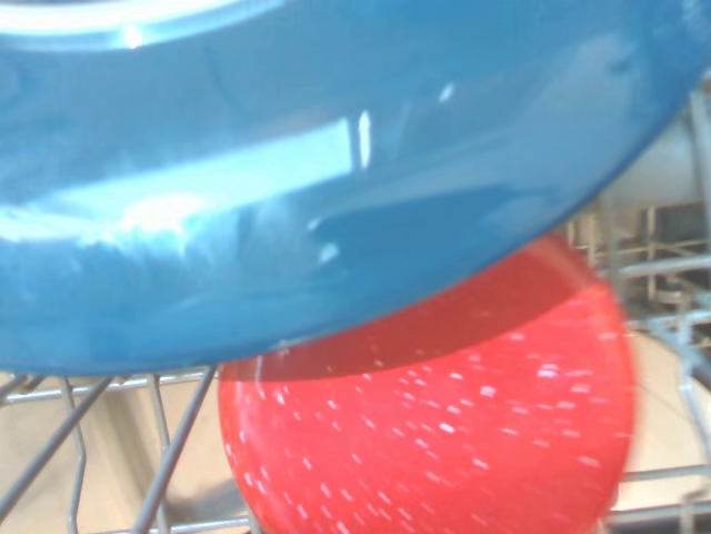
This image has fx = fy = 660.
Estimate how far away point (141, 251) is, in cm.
9.1
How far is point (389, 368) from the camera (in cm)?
12.9
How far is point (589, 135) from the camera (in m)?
0.099
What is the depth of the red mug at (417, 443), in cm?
12.9
